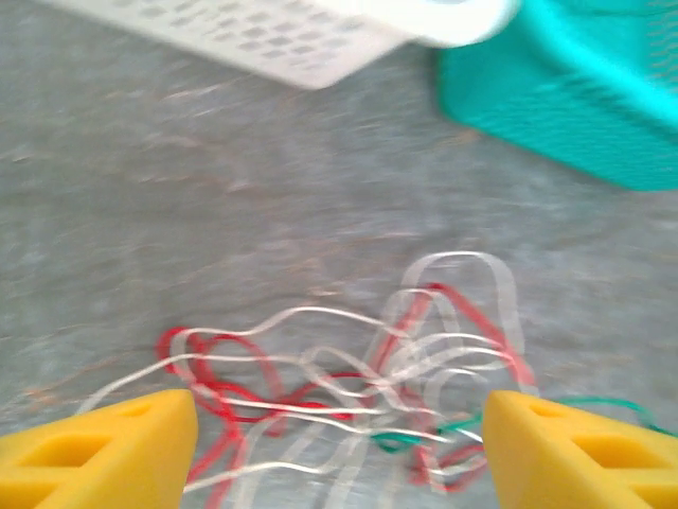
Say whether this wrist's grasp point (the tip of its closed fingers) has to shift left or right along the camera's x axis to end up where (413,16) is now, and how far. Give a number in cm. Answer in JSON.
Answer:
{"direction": "right", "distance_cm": 2.5}

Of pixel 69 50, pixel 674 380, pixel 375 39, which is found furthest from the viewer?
pixel 674 380

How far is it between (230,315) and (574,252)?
0.785 feet

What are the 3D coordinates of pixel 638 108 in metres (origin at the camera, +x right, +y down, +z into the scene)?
(0.132, -0.064, 0.179)

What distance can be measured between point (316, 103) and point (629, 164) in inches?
8.17

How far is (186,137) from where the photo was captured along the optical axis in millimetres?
204

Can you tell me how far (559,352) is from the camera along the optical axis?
0.267 meters

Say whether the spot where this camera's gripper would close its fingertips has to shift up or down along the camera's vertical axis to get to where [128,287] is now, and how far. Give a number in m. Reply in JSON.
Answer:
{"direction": "up", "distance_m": 0.021}

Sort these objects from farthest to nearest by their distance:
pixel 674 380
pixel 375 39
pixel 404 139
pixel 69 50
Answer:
pixel 674 380 > pixel 404 139 > pixel 69 50 > pixel 375 39

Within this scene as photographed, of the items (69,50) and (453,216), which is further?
(453,216)

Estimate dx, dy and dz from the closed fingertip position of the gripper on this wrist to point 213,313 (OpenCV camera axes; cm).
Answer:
(-5.7, -0.8, 9.9)

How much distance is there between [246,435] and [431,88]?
0.761ft

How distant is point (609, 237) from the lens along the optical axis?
1.010 feet

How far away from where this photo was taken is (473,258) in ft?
0.838

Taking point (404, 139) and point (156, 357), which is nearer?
point (156, 357)

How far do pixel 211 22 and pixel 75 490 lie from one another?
177 mm

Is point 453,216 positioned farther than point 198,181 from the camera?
Yes

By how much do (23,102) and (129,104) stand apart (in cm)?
4.2

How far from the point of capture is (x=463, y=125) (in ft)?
0.900

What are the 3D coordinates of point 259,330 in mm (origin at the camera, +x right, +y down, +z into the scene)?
(-36, 36, 199)

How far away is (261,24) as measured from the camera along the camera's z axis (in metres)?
0.168

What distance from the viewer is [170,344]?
18.3 centimetres

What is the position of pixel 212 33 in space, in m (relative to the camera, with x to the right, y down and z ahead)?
(-0.054, -0.099, 0.185)

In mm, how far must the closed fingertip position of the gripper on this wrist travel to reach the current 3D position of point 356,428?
125

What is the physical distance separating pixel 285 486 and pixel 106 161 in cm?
16.9

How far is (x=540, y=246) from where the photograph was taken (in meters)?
0.279

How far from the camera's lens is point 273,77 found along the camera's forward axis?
0.229 m
